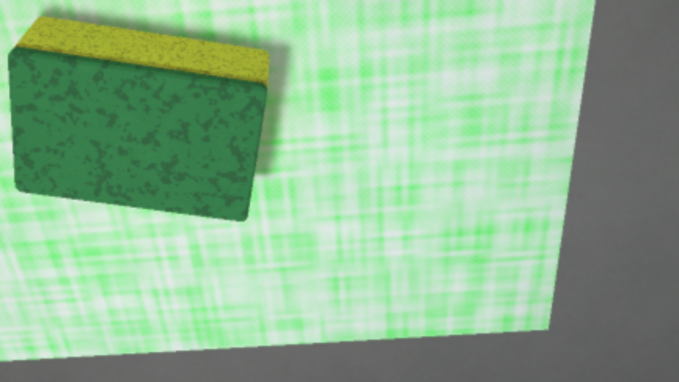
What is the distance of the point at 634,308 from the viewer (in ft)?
1.29

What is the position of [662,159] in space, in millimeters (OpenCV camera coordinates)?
(143, -14, 346)

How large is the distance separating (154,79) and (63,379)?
217mm

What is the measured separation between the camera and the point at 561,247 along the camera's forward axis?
37.0 centimetres

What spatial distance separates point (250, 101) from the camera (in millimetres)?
277

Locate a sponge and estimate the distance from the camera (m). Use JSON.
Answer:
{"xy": [135, 118], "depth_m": 0.278}

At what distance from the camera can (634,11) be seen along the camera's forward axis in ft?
1.01

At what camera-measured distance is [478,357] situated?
0.41m

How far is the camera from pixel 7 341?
38.8cm

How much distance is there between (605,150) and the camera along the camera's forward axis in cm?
34.1

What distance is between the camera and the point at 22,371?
1.315ft

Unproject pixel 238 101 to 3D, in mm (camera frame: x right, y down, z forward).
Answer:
(-38, -33, 277)
